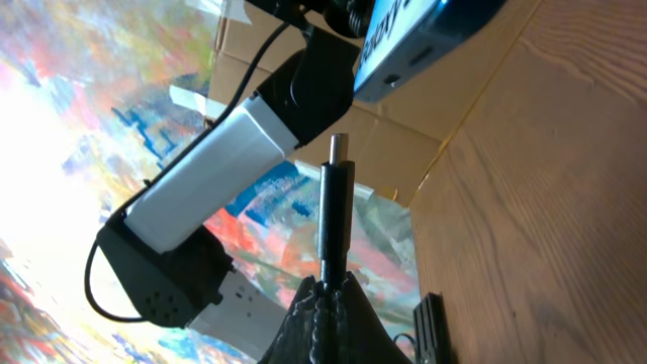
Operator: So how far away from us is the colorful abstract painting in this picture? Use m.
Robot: About 0.960 meters
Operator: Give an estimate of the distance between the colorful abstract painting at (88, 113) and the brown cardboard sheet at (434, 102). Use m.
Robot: About 0.972 meters
